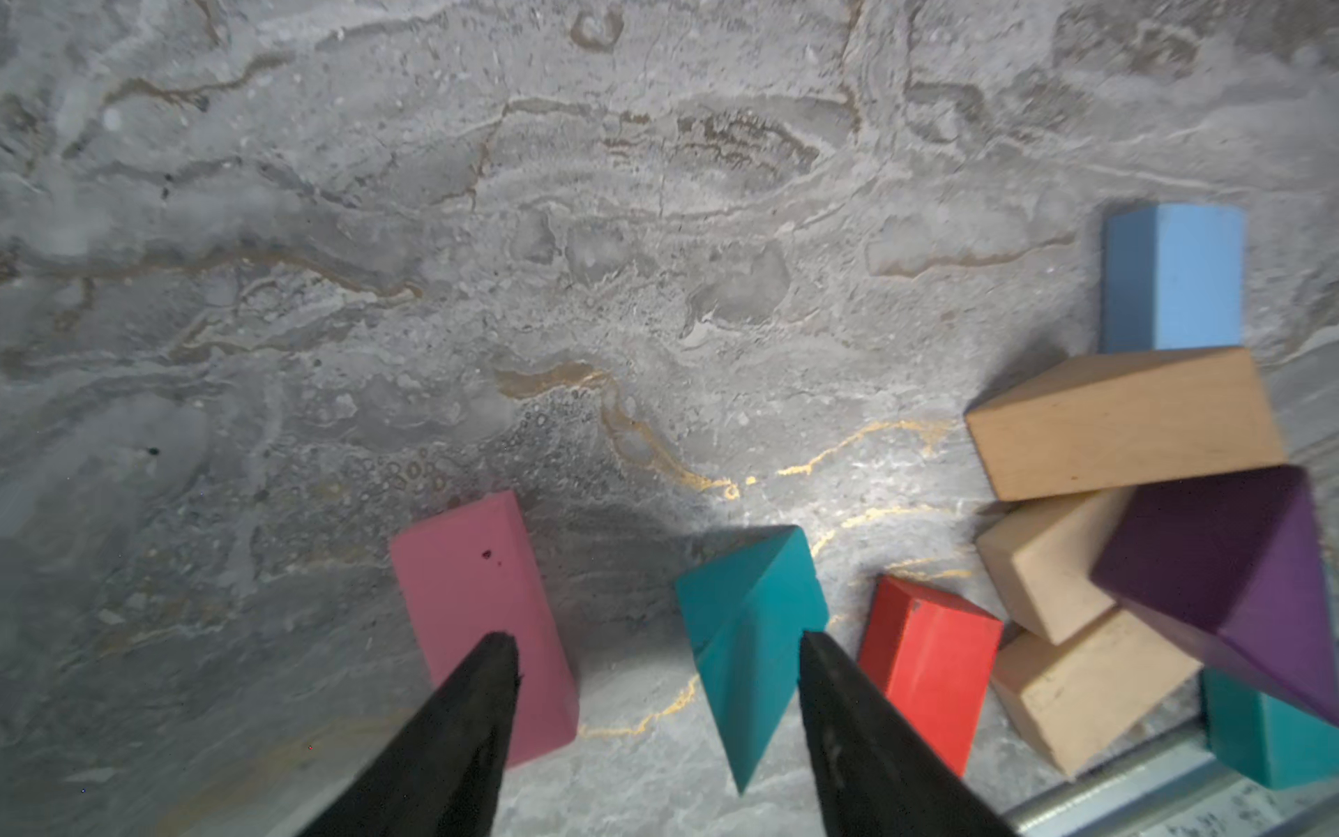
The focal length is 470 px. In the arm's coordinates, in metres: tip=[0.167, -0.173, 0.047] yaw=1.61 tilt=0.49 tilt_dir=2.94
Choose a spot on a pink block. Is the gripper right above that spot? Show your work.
Pink block: at (462, 559)
Spot straight below the gripper: (643, 584)
Offset right in the picture ≈ -0.046 m
Offset up in the picture ≈ 0.013 m
Picture right, in the arm's axes = (cos(yaw), sin(yaw)) = (cos(1.61), sin(1.61)) = (-0.039, 0.999)
Picture up, in the arm's axes = (-sin(yaw), cos(yaw)) = (-0.999, -0.039)
Move = offset right × picture right + offset up × picture up = -0.046 × (-0.039, 0.999) + 0.013 × (-0.999, -0.039) = (-0.011, -0.046) m
Target = tip + move = (0.167, -0.173) + (-0.011, -0.046) = (0.156, -0.219) m
Length of the move = √((-0.011)² + (-0.046)²) = 0.047 m
Lined up (within 0.02 m)? 0.047 ≥ 0.02, so no
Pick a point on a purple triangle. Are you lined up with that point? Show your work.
Purple triangle: at (1211, 556)
Spot straight below the gripper: (643, 584)
Offset right in the picture ≈ 0.132 m
Offset up in the picture ≈ 0.015 m
Picture right, in the arm's axes = (cos(yaw), sin(yaw)) = (cos(1.61), sin(1.61)) = (-0.039, 0.999)
Picture up, in the arm's axes = (-sin(yaw), cos(yaw)) = (-0.999, -0.039)
Move = offset right × picture right + offset up × picture up = 0.132 × (-0.039, 0.999) + 0.015 × (-0.999, -0.039) = (-0.020, 0.131) m
Target = tip + move = (0.167, -0.173) + (-0.020, 0.131) = (0.147, -0.042) m
Length of the move = √((-0.020)² + 0.131²) = 0.133 m
Lined up (within 0.02 m)? 0.133 ≥ 0.02, so no
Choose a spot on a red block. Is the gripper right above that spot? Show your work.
Red block: at (932, 637)
Spot straight below the gripper: (643, 584)
Offset right in the picture ≈ 0.078 m
Offset up in the picture ≈ -0.011 m
Picture right, in the arm's axes = (cos(yaw), sin(yaw)) = (cos(1.61), sin(1.61)) = (-0.039, 0.999)
Picture up, in the arm's axes = (-sin(yaw), cos(yaw)) = (-0.999, -0.039)
Move = offset right × picture right + offset up × picture up = 0.078 × (-0.039, 0.999) + (-0.011) × (-0.999, -0.039) = (0.008, 0.078) m
Target = tip + move = (0.167, -0.173) + (0.008, 0.078) = (0.175, -0.095) m
Length of the move = √(0.008² + 0.078²) = 0.078 m
Lined up (within 0.02 m)? 0.078 ≥ 0.02, so no
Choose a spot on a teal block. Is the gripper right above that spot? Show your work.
Teal block: at (750, 600)
Spot straight below the gripper: (643, 584)
Offset right in the picture ≈ 0.024 m
Offset up in the picture ≈ 0.005 m, ignoring height (the point only appears below the landing spot because of the viewpoint)
Picture right, in the arm's axes = (cos(yaw), sin(yaw)) = (cos(1.61), sin(1.61)) = (-0.039, 0.999)
Picture up, in the arm's axes = (-sin(yaw), cos(yaw)) = (-0.999, -0.039)
Move = offset right × picture right + offset up × picture up = 0.024 × (-0.039, 0.999) + 0.005 × (-0.999, -0.039) = (-0.006, 0.024) m
Target = tip + move = (0.167, -0.173) + (-0.006, 0.024) = (0.161, -0.149) m
Length of the move = √((-0.006)² + 0.024²) = 0.025 m
Lined up (within 0.02 m)? 0.025 ≥ 0.02, so no
